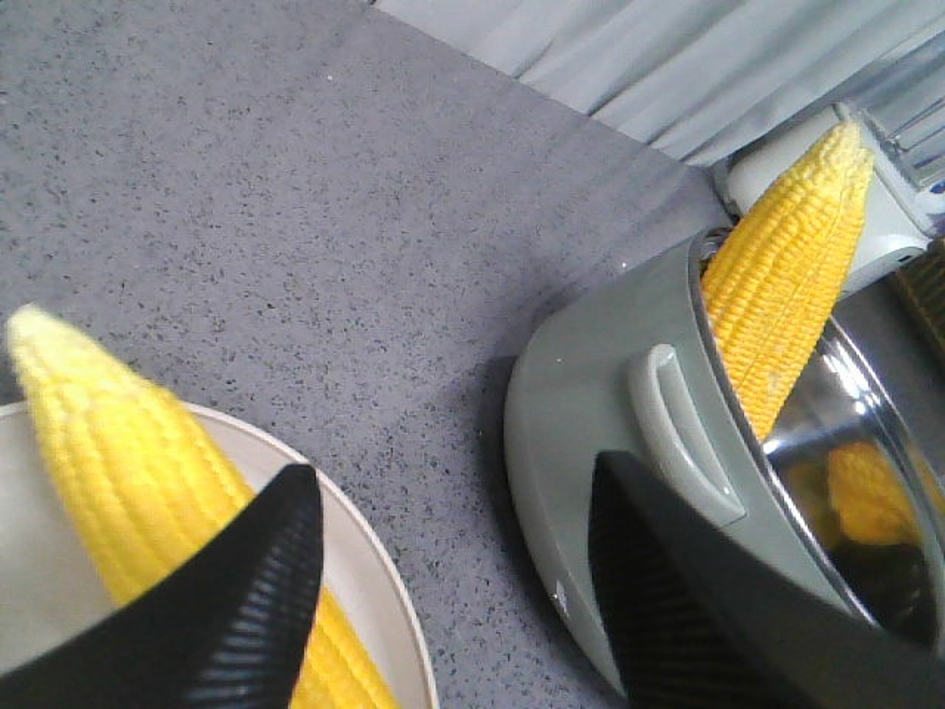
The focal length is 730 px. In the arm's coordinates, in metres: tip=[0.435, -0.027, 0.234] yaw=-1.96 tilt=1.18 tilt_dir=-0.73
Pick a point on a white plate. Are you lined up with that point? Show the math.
White plate: at (53, 597)
Going straight down, the gripper lands at: (100, 693)
Error right in the picture ≈ -0.021 m
Error up in the picture ≈ 0.022 m
Picture right, in the arm's axes = (cos(yaw), sin(yaw)) = (cos(-1.96), sin(-1.96)) = (-0.379, -0.925)
Picture up, in the arm's axes = (-sin(yaw), cos(yaw)) = (0.925, -0.379)
Move = error right × picture right + error up × picture up = -0.021 × (-0.379, -0.925) + 0.022 × (0.925, -0.379) = (0.028, 0.011) m
Goal = tip + move = (0.435, -0.027) + (0.028, 0.011) = (0.463, -0.016) m
Distance to move = √(0.028² + 0.011²) = 0.030 m
Lined up (within 0.02 m)? 0.030 ≥ 0.02, so no
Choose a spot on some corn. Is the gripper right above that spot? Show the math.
Corn: at (772, 281)
Going straight down, the gripper lands at: (100, 693)
Error right in the picture ≈ 0.200 m
Error up in the picture ≈ 0.174 m
Picture right, in the arm's axes = (cos(yaw), sin(yaw)) = (cos(-1.96), sin(-1.96)) = (-0.379, -0.925)
Picture up, in the arm's axes = (-sin(yaw), cos(yaw)) = (0.925, -0.379)
Move = error right × picture right + error up × picture up = 0.200 × (-0.379, -0.925) + 0.174 × (0.925, -0.379) = (0.085, -0.251) m
Goal = tip + move = (0.435, -0.027) + (0.085, -0.251) = (0.520, -0.278) m
Distance to move = √(0.085² + (-0.251)²) = 0.265 m
Lined up (within 0.02 m)? 0.265 ≥ 0.02, so no
